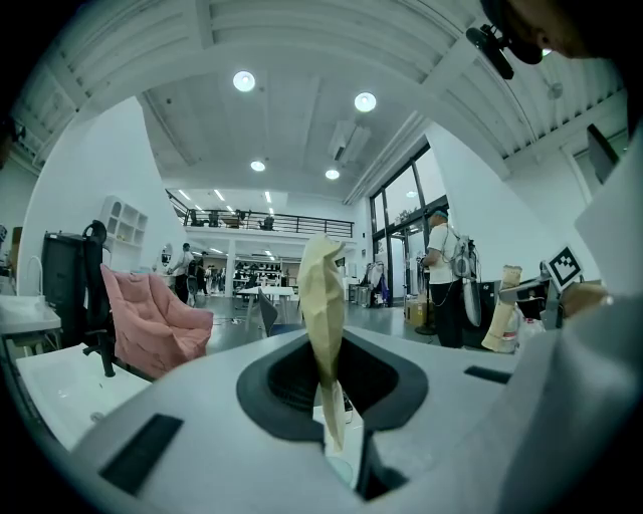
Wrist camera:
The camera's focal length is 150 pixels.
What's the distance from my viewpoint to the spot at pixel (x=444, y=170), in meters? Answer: Approx. 2.434 meters
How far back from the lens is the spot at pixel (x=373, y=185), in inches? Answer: Approx. 202.0 inches
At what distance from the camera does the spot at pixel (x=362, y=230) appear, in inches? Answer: Approx. 237.6 inches
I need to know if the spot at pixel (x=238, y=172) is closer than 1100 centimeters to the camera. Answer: Yes
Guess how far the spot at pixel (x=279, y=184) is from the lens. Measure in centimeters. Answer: Approx. 623.4 centimeters
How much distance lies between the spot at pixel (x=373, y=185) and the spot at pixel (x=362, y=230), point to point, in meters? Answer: Approx. 1.823 meters
